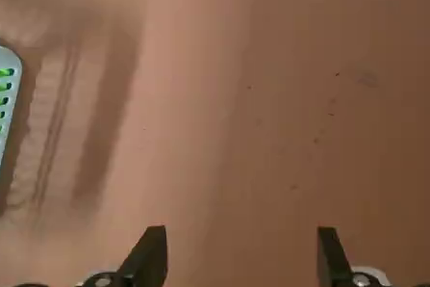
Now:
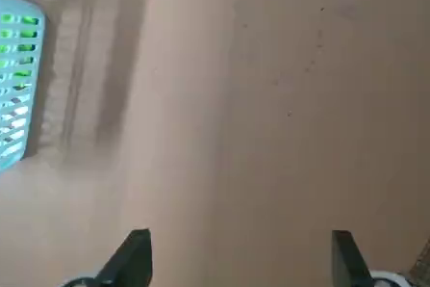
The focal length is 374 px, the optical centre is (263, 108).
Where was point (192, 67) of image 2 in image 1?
[186, 130]
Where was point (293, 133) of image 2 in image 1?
[295, 209]
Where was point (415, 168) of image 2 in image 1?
[428, 254]
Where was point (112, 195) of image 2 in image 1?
[85, 266]
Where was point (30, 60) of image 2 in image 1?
[0, 115]
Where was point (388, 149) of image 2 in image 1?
[399, 232]
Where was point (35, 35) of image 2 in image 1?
[8, 87]
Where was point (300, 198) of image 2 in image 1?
[298, 281]
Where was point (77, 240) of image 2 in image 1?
out of view
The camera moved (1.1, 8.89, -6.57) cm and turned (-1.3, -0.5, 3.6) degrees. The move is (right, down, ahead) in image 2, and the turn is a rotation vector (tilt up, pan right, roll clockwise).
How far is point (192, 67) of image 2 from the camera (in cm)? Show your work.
Match in image 1: (186, 130)
Lens distortion: small
Corrected for the turn = (186, 130) rotated by (1.3, 0.5, -3.6) degrees = (191, 126)
Shift in y = 126 - 67 = 59 px
Pixels from centre = 126 - 108 = 18 px
Depth = (focal length × move down - pixels from centre × move ahead) / shift = (374 × 8.89 - 18 × (-6.57)) / 59 = (3324.86 - (-118.26)) / 59 = 3443.12 / 59 = 58.4 cm
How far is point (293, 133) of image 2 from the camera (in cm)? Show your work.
Match in image 1: (295, 209)
Lens distortion: small
Corrected for the turn = (295, 209) rotated by (1.3, 0.5, -3.6) degrees = (304, 198)
Shift in y = 198 - 133 = 65 px
Pixels from centre = 198 - 108 = 90 px
Depth = (focal length × move down - pixels from centre × move ahead) / shift = (374 × 8.89 - 90 × (-6.57)) / 65 = (3324.86 - (-591.3)) / 65 = 3916.16 / 65 = 60.2 cm
